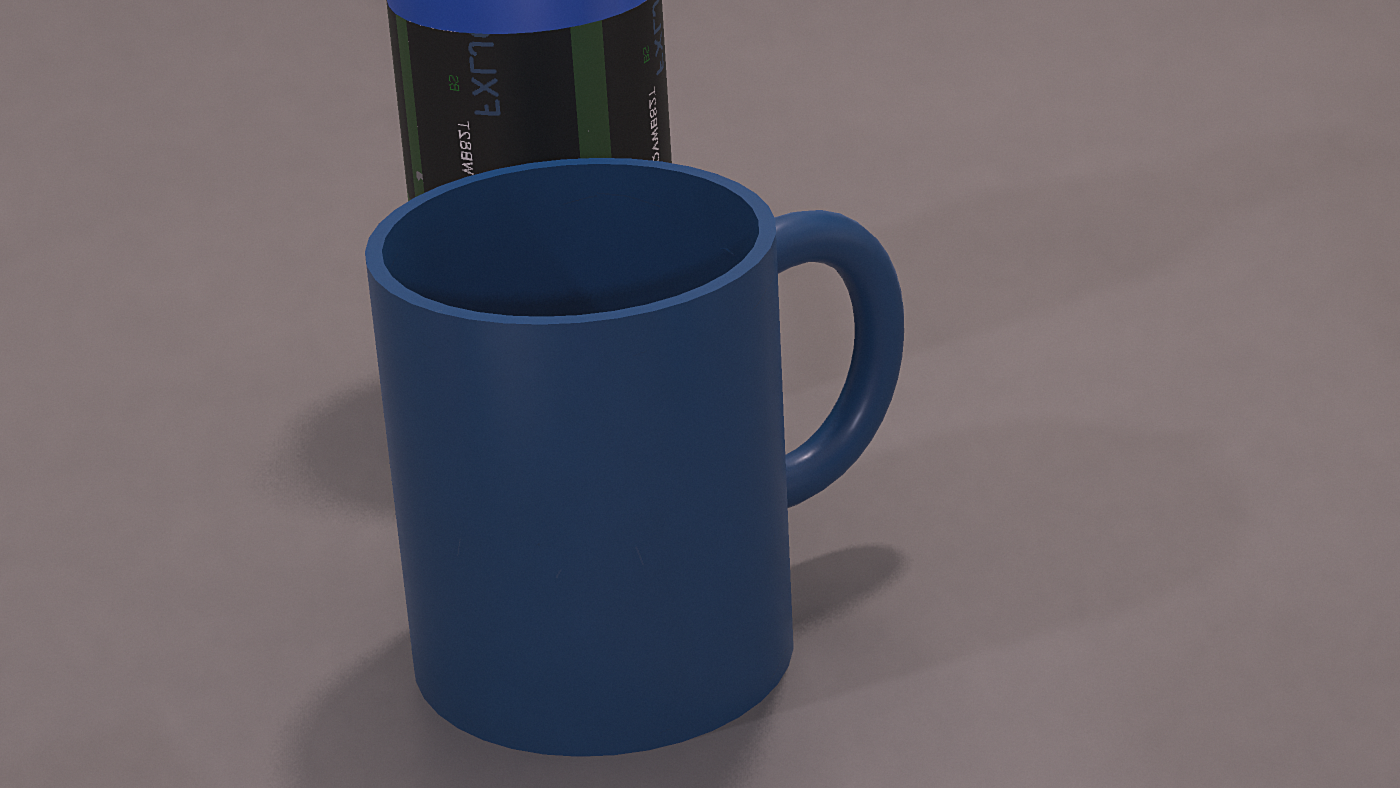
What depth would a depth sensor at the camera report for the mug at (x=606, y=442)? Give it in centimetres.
It's 45.3 cm away.
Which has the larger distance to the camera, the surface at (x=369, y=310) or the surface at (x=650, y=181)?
The surface at (x=369, y=310) is further.
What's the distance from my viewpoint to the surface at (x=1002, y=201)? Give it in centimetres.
I'd say 69.6 cm.
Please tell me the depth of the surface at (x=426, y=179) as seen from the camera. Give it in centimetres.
The depth is 56.3 cm.
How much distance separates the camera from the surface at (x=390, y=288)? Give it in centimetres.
45.9 cm, roughly.
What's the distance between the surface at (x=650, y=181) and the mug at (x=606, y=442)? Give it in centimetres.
Estimated: 6.9 cm.
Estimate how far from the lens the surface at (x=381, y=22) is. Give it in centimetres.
Looks like 85.0 cm.
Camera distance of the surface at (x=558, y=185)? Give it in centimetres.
The camera is 50.6 cm from the surface at (x=558, y=185).
